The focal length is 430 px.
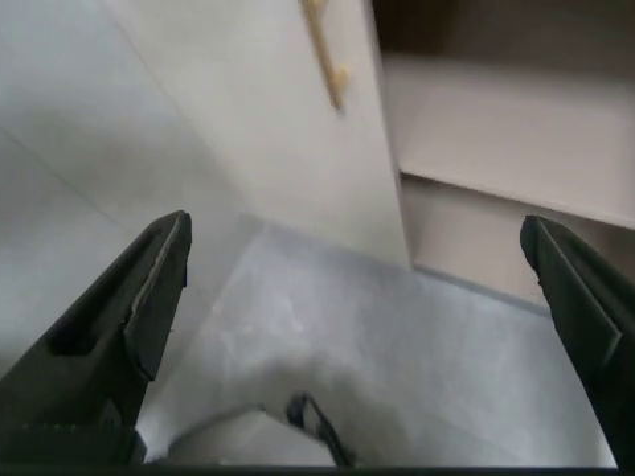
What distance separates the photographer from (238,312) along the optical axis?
3.452 ft

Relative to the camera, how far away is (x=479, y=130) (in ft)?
2.067

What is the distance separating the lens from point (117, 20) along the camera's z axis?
58.1cm

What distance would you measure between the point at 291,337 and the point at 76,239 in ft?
1.601

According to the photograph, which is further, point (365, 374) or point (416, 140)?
point (365, 374)

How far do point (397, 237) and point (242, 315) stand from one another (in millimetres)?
480

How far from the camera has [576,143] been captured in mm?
576

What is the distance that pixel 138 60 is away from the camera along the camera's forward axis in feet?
2.120

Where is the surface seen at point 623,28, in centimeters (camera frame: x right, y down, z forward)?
(46.8, -32.1, 63.9)

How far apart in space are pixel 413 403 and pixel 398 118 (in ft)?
1.789

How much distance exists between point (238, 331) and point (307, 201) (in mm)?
420

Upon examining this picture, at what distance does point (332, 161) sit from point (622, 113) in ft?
1.326

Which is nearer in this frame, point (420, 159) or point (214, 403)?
point (420, 159)

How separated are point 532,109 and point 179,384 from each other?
0.945 meters

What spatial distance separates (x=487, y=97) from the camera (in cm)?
65.3

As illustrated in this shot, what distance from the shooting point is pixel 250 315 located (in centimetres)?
103.8

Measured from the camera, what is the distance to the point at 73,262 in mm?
713

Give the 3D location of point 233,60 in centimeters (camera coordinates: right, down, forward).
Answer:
(-9.9, -21.2, 51.2)

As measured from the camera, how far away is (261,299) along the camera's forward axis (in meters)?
1.043

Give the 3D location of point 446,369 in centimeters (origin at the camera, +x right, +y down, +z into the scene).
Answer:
(25.6, 26.0, 84.6)
